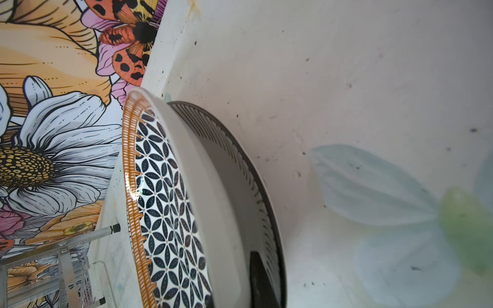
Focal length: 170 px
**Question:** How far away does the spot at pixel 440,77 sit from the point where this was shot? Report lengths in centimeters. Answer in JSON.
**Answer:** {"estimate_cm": 7.2}

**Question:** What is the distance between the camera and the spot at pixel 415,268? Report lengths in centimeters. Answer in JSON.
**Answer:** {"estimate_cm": 8.0}

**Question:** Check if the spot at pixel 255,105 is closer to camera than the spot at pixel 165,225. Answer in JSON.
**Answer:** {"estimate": true}

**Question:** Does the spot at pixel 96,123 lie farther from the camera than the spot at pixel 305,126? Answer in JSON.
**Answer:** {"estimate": true}

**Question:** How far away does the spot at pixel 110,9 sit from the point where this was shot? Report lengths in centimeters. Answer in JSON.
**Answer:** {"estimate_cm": 19.4}

